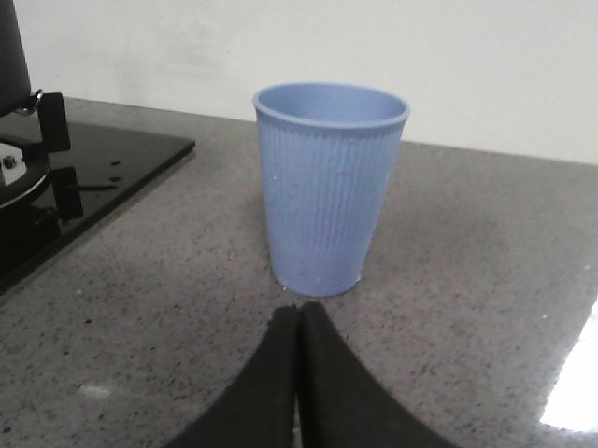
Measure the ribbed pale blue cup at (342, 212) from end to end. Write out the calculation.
True size: about 12.1 cm
Endpoints: (328, 83), (351, 288)
Apparent size = sqrt((351 - 328)^2 + (288 - 83)^2) = 206 px
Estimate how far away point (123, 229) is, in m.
0.33
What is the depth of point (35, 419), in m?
0.19
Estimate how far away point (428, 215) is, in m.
0.37
